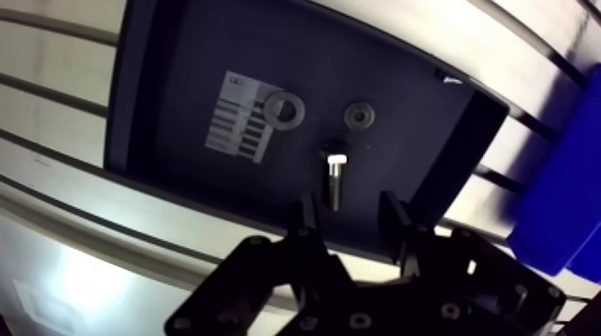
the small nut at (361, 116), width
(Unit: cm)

1.8 cm

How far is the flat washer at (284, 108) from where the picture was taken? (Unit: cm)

19.2 cm

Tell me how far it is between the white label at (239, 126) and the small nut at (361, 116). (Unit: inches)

2.8 in

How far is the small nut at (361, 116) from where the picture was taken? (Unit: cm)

19.5 cm

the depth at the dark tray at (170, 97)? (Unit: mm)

190 mm

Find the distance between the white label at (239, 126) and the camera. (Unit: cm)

19.9 cm

